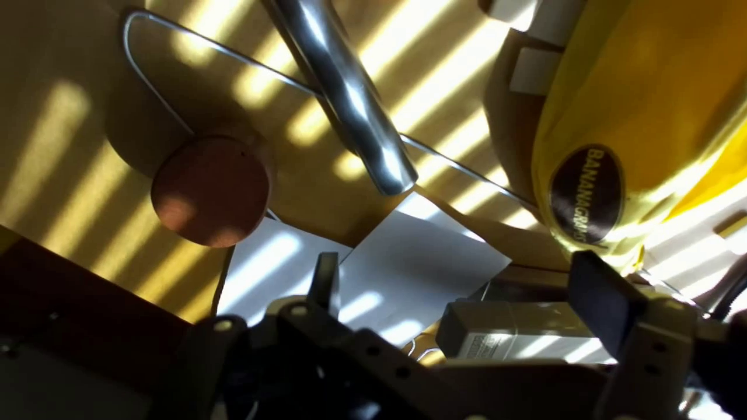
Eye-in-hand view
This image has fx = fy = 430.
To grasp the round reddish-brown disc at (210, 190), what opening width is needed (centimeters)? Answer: 5.1 centimeters
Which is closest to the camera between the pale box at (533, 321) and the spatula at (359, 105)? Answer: the spatula
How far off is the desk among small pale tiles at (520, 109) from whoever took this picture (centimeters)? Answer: 20.3 centimeters
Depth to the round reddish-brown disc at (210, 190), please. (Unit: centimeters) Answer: 20.4 centimeters
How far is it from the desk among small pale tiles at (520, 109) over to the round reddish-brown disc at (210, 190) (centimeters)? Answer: 15.2 centimeters
